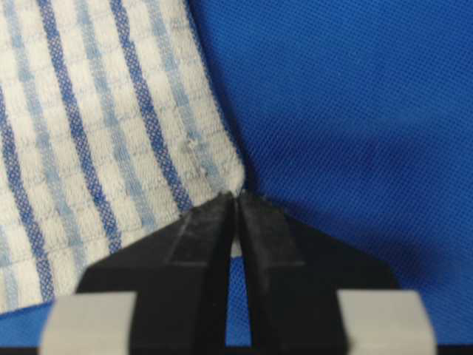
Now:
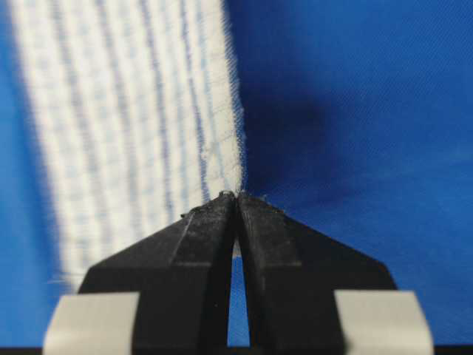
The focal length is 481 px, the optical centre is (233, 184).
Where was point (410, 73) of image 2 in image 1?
out of view
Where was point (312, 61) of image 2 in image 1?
out of view
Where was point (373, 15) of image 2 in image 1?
out of view
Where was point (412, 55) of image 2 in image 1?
out of view
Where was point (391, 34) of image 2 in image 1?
out of view
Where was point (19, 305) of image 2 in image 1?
out of view
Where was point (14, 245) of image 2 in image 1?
out of view
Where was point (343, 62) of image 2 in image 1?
out of view
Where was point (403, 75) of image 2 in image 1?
out of view
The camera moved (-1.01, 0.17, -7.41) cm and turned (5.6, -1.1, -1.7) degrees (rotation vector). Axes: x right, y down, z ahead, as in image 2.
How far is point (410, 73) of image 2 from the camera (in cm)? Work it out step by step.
Same point in image 1: out of view, so can't triangulate
Depth ~ 24.6 cm
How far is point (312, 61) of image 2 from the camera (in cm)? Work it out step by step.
Same point in image 1: out of view, so can't triangulate
Depth ~ 25.2 cm
